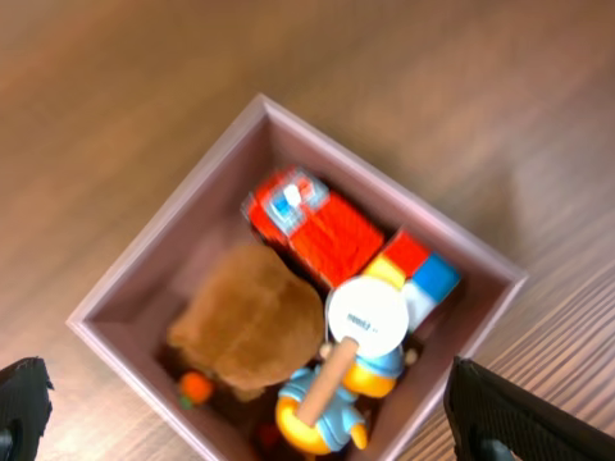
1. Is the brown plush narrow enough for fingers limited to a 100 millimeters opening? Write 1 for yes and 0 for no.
1
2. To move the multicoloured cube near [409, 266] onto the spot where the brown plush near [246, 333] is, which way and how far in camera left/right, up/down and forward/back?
left 109 millimeters, then down 41 millimeters, then back 14 millimeters
